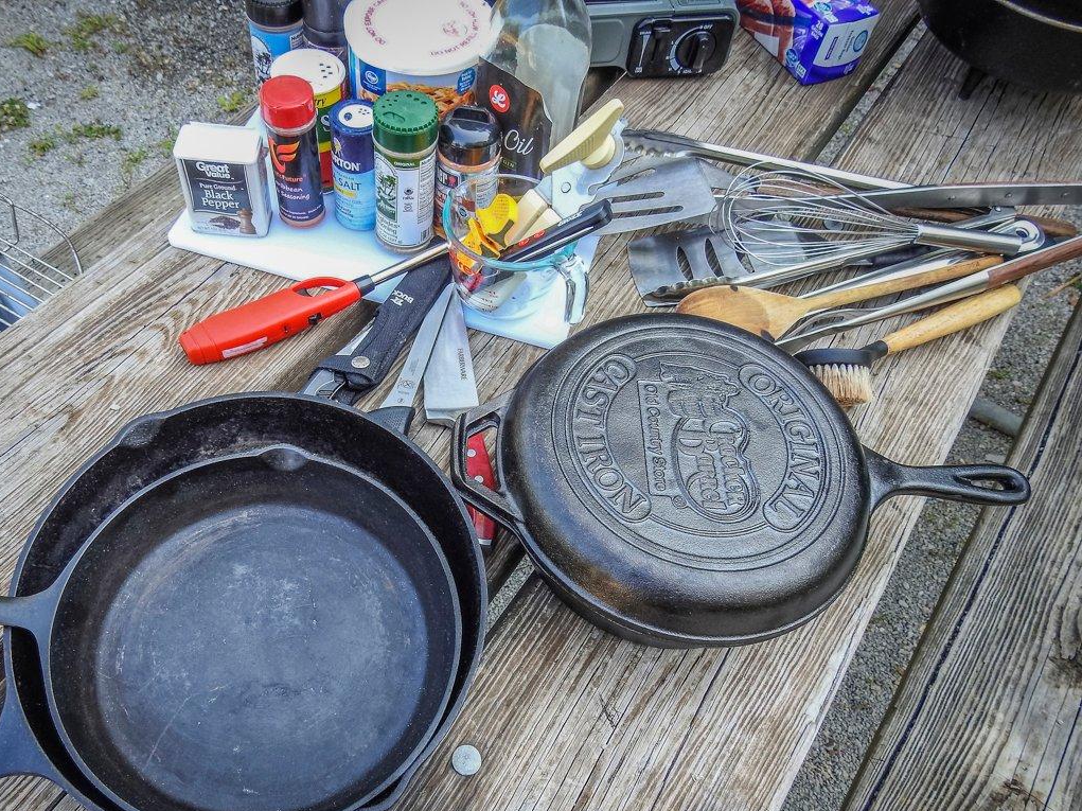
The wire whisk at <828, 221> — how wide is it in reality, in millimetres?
Maybe 66 mm.
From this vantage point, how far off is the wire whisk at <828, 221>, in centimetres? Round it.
84 cm or so.
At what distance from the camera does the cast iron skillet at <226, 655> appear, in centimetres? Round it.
60 cm, roughly.
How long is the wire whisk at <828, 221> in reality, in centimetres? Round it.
Around 26 cm long.
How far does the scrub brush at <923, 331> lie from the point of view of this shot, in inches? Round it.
Close to 30 in.
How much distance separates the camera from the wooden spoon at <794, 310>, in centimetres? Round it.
Maybe 76 cm.
